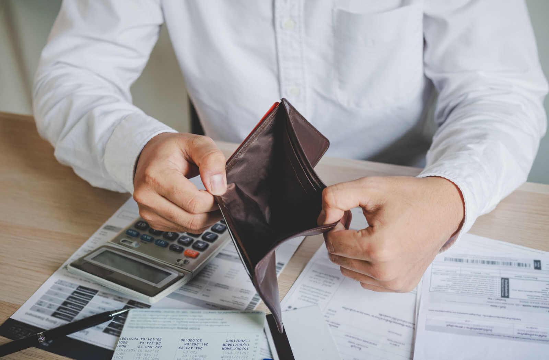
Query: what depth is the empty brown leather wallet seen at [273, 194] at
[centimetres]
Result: About 47.8 centimetres
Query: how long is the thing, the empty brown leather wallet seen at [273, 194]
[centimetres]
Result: About 17.9 centimetres
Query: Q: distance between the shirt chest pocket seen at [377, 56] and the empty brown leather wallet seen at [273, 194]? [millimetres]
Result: About 271 millimetres
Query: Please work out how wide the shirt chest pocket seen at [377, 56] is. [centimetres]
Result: About 10.8 centimetres
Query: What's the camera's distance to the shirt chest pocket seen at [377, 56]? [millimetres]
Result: About 670 millimetres
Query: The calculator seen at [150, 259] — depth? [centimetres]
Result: About 51.2 centimetres
